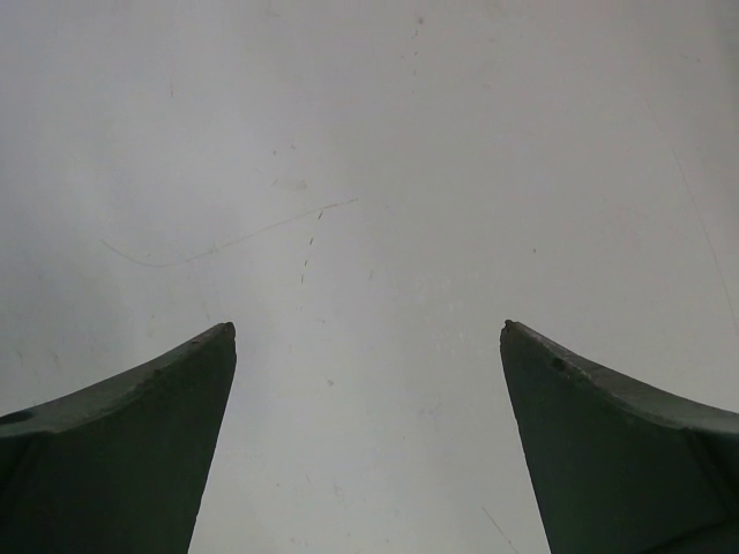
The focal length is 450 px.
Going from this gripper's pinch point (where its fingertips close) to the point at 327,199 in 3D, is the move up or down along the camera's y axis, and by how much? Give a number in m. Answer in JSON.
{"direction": "up", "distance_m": 0.074}

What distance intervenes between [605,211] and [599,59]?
12.7cm

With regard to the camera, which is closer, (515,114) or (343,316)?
(343,316)

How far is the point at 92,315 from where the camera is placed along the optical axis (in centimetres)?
27.6

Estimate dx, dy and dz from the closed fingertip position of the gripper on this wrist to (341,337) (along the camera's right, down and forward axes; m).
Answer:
(-0.020, 0.021, 0.157)

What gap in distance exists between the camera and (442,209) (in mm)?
328

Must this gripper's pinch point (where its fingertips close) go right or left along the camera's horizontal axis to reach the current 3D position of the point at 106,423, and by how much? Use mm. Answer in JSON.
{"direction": "left", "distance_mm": 45}

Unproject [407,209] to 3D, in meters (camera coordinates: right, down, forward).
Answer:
(0.024, -0.051, 0.322)

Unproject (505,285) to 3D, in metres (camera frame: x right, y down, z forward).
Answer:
(0.097, 0.004, 0.333)

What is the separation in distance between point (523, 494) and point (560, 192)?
228mm

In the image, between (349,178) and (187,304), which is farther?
(349,178)

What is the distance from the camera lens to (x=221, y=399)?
0.136 metres

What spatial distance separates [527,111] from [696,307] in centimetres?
21.3

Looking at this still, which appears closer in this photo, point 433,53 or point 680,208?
point 433,53

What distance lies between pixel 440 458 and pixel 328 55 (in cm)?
29.5

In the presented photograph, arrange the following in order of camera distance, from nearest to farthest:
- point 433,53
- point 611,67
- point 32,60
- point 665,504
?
point 665,504 → point 32,60 → point 433,53 → point 611,67

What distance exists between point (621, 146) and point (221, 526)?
40.7 cm

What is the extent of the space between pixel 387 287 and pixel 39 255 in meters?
0.219

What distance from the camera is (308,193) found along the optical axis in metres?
0.309

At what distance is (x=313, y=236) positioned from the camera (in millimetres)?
308

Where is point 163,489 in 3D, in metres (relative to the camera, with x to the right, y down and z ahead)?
(-0.046, 0.046, 0.098)

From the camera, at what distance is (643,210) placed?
0.363 meters

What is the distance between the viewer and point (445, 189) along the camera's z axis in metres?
0.329

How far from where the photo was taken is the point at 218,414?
133mm

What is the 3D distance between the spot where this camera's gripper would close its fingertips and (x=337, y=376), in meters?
0.163

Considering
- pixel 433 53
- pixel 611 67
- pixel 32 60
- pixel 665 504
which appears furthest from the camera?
pixel 611 67

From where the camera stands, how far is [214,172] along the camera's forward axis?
0.297 m
